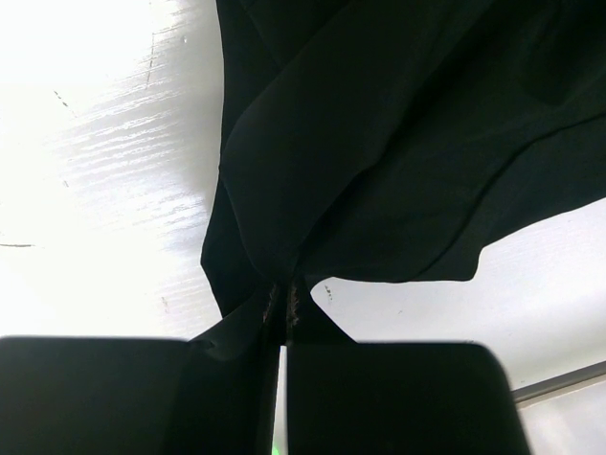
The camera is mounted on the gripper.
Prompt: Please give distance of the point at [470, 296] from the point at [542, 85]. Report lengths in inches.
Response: 5.4 in.

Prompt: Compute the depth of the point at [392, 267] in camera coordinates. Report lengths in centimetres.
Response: 17.0 cm.

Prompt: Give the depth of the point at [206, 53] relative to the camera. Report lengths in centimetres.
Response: 13.3 cm.

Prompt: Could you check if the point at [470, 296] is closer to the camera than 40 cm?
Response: Yes.

